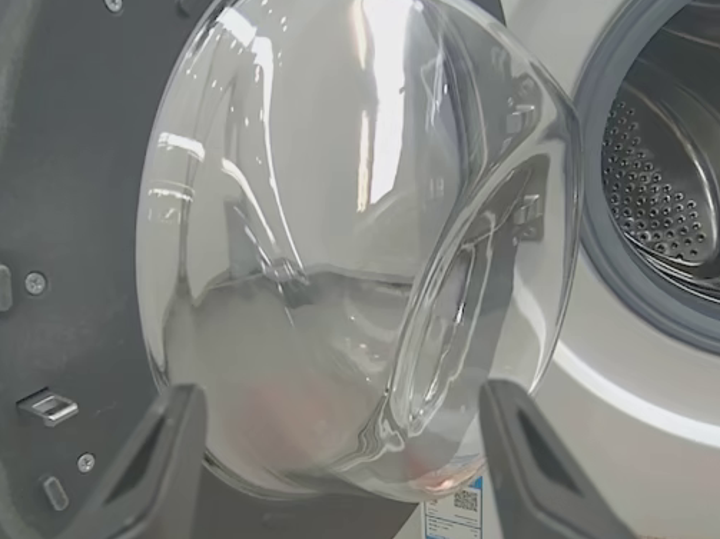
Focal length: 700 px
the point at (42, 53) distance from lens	19 centimetres
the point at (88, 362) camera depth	21 centimetres
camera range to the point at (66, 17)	19 centimetres
